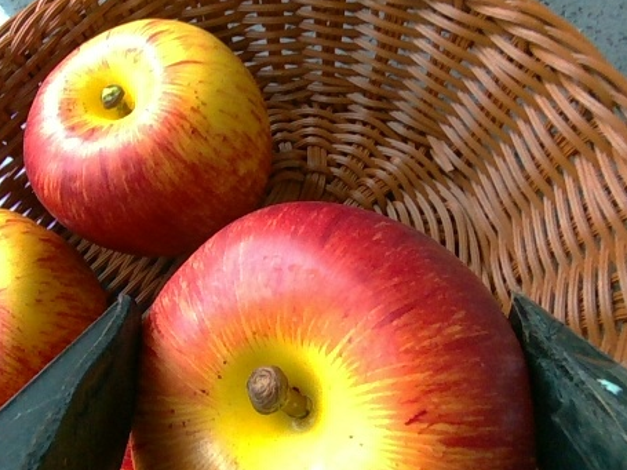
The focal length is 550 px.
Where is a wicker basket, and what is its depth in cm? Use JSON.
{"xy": [477, 110], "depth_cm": 19.1}
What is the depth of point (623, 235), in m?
0.15
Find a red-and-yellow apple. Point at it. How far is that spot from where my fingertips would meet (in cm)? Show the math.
Where the fingertips would meet: at (317, 314), depth ≈ 10.2 cm
Red-and-yellow apple: at (332, 370), depth ≈ 8.1 cm
Forward = object depth − fingertip depth = 8.1 − 10.2 = -2.1 cm
Right of the fingertips ≈ 0.0 cm
Down from the fingertips ≈ 0.4 cm
Distance = √(forward² + right² + down²) = √((-2.1)² + 0.0² + 0.4²) = 2.1 cm
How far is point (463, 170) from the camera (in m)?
0.20
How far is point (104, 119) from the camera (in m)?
0.16
